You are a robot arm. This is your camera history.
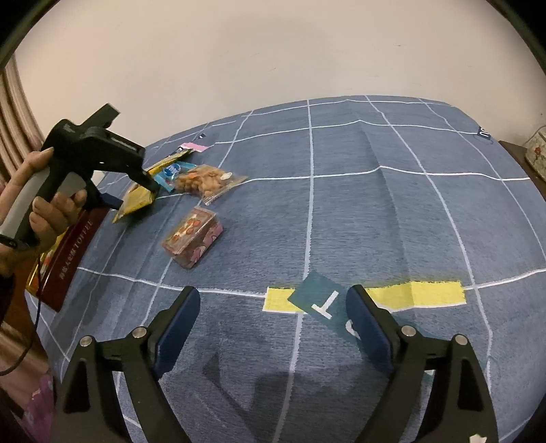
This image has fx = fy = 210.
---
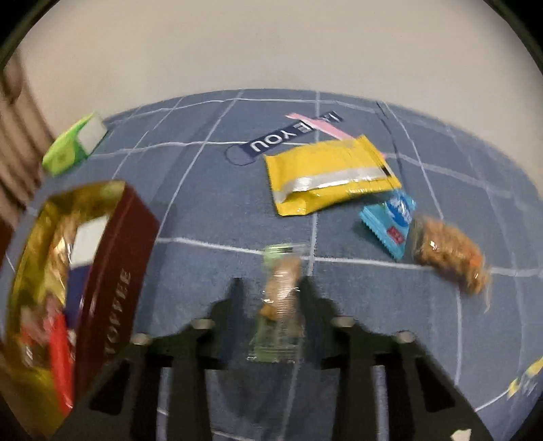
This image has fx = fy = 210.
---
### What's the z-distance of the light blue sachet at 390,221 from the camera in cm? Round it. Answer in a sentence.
In camera coordinates, the light blue sachet at 390,221 has a depth of 13 cm.

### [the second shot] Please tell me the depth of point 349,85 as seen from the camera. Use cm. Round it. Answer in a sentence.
Point 349,85 has a depth from the camera of 27 cm.

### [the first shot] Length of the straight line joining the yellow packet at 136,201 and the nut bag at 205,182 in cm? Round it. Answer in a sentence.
The real-world distance between the yellow packet at 136,201 and the nut bag at 205,182 is approximately 12 cm.

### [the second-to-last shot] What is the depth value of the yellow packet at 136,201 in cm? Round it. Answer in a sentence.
The depth of the yellow packet at 136,201 is 25 cm.

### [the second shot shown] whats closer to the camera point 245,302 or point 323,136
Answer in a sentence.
Between point 245,302 and point 323,136, the one that comes first in depth is point 245,302.

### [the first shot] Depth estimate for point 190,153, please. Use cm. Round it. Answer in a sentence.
The camera is separated from point 190,153 by 34 cm.

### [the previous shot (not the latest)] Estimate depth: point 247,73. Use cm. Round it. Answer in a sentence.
The z-distance from the camera to point 247,73 is 36 cm.

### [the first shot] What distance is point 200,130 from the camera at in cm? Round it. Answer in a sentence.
Point 200,130 has a depth from the camera of 44 cm.

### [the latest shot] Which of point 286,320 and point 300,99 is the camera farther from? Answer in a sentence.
Comparing point 286,320 with point 300,99, the object at greater depth is point 300,99.

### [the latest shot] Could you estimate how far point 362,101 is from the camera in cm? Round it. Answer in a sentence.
The estimated depth of point 362,101 from the camera is 27 cm.

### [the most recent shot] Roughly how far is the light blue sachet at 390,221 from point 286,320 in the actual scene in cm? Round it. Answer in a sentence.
The light blue sachet at 390,221 and point 286,320 sit about 10 cm from each other.

